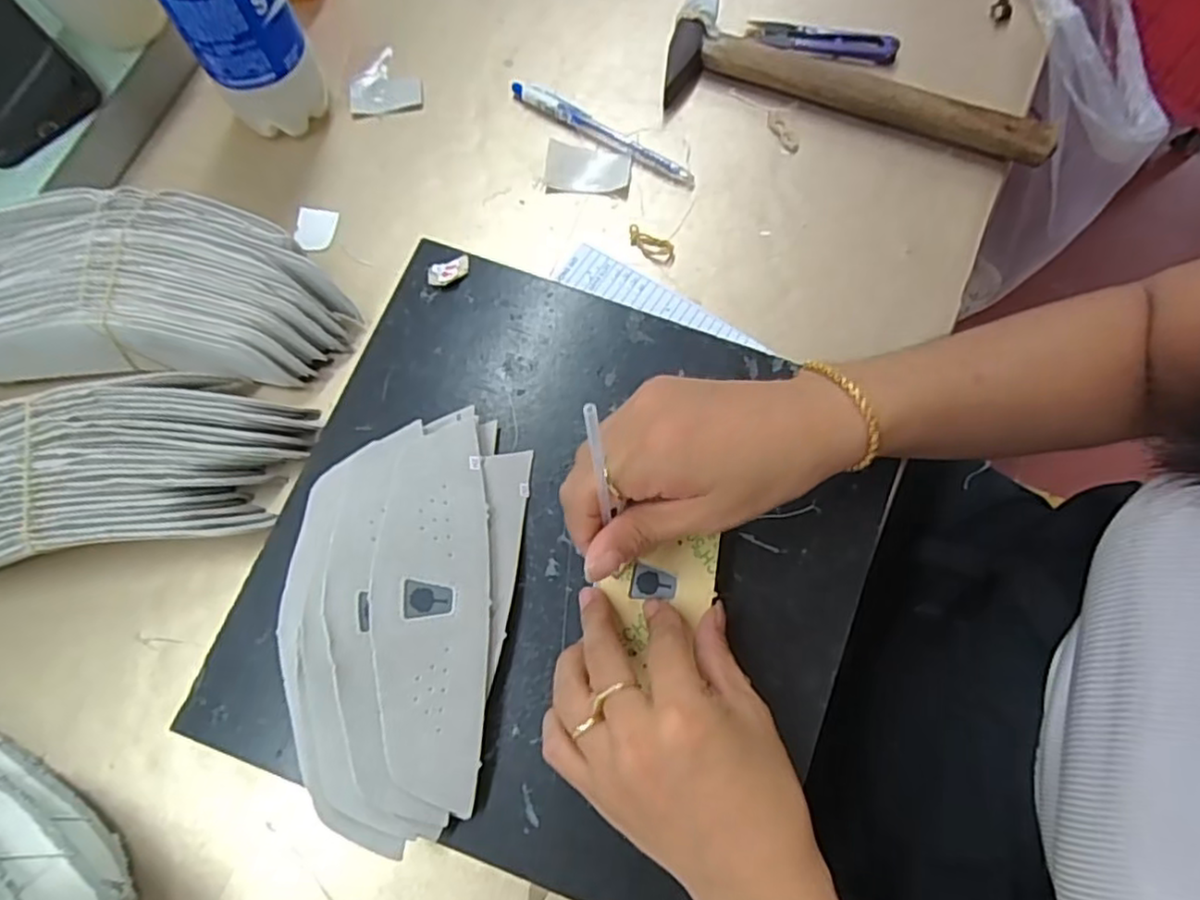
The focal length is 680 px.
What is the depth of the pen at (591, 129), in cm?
44.3
